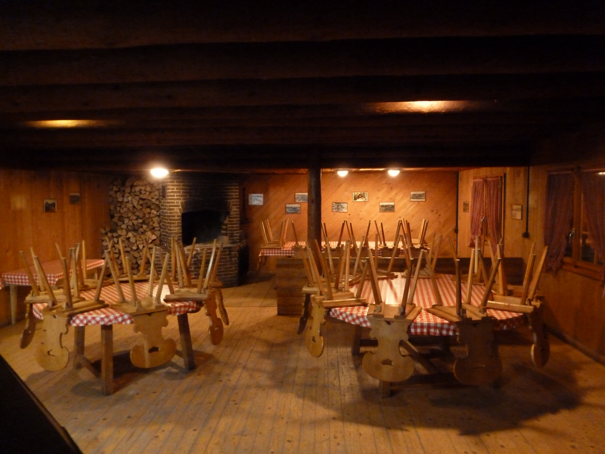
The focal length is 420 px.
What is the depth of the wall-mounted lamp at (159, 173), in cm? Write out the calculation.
Opposite edges: (150, 173), (168, 173)
True size ≈ 28.5 cm
Size in the image = 168 - 150 = 18 px
Depth = focal length × true size / size in the image = 420 × 28.5 / 18 = 665.0 cm
